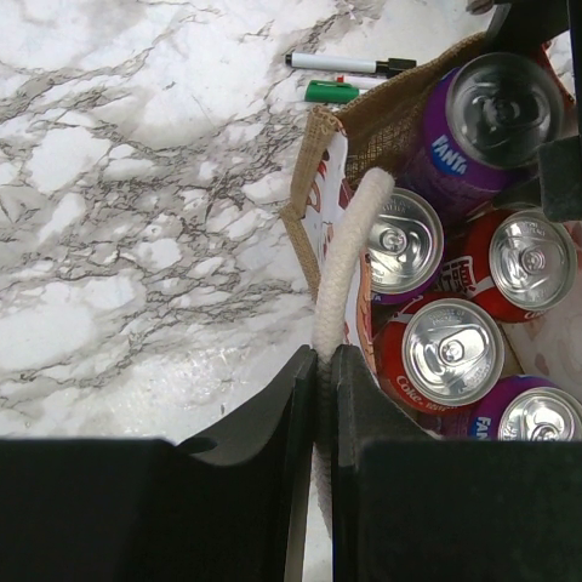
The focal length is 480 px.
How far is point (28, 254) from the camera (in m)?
0.320
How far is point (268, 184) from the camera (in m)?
0.355
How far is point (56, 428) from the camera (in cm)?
30.6
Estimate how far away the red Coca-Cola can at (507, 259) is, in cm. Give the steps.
True size: about 6.6 cm
Endpoints: (458, 235), (568, 291)
Size in pixels = sqrt((568 - 458)^2 + (291 - 235)^2) = 123 px
Distance from the camera = focal length * true size / size in pixels = 480 * 6.6 / 123 = 25.8 cm
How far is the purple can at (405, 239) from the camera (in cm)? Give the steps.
True size: about 5.7 cm
Endpoints: (405, 189), (405, 300)
Size in pixels = 300 - 189 = 111 px
Distance from the camera = focal length * true size / size in pixels = 480 * 5.7 / 111 = 24.6 cm
